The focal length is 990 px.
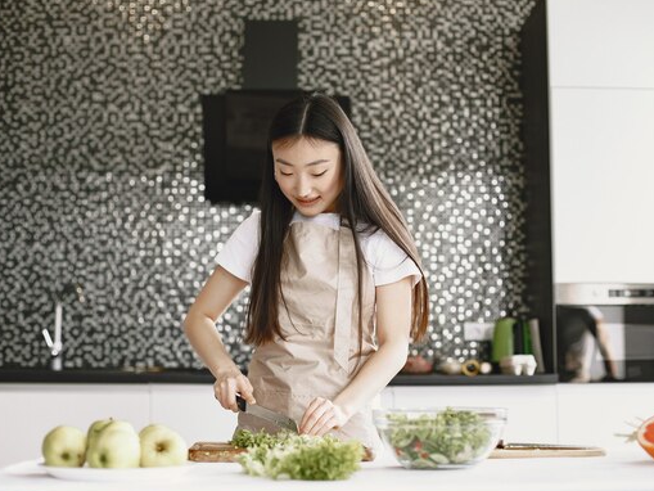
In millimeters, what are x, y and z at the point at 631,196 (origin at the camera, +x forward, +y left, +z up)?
(3633, -1119, 182)

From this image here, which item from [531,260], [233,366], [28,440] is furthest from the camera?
[531,260]

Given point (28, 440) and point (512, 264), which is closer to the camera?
point (28, 440)

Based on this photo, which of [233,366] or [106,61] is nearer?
[233,366]

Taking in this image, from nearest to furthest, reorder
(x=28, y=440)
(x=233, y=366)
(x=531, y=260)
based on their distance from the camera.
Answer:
(x=233, y=366), (x=28, y=440), (x=531, y=260)

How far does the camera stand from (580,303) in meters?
3.61

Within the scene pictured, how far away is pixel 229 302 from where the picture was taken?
222 cm

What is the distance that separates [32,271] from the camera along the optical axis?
4.02 meters

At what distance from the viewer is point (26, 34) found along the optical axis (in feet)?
13.5

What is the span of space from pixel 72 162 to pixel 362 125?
119 centimetres

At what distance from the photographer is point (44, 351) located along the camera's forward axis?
4012 mm

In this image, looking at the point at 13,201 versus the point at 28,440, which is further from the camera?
the point at 13,201

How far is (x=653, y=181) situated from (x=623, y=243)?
0.84 feet

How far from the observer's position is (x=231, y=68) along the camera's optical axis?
13.5 ft

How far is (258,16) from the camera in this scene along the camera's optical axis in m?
4.14

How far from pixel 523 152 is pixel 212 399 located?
5.44 ft

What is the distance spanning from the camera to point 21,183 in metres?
4.05

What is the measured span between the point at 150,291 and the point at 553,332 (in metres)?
1.59

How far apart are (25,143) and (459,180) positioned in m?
1.78

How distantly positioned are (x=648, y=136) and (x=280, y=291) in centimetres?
208

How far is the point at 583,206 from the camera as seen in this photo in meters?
3.64

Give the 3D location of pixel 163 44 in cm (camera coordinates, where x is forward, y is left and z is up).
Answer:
(413, 68, 83)

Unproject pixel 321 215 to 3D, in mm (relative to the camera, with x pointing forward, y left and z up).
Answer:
(2157, 11, 65)
